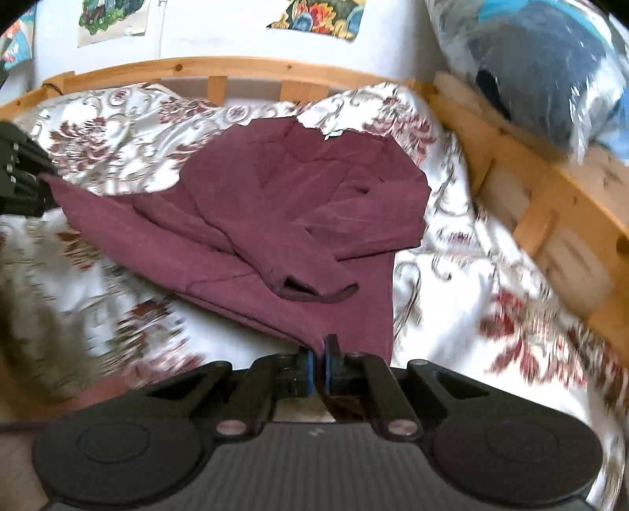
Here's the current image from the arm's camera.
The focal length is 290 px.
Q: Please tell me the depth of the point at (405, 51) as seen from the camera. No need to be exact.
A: approximately 61 cm
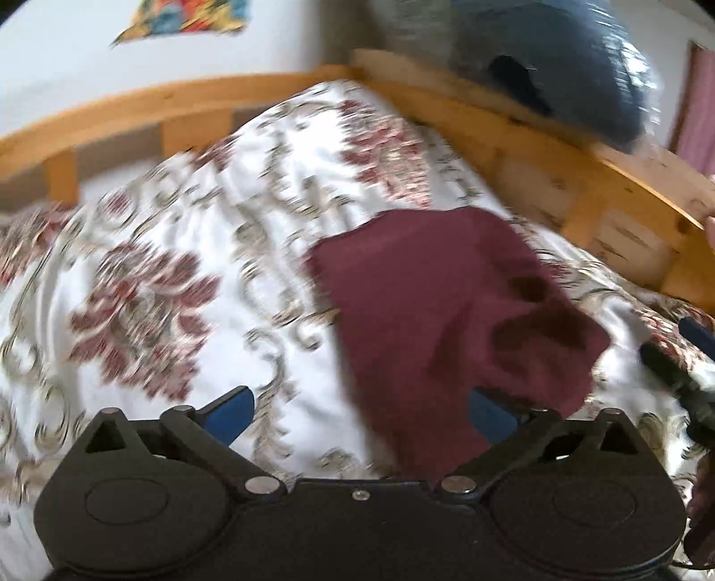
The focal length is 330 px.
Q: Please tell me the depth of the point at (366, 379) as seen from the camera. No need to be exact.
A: approximately 26 cm
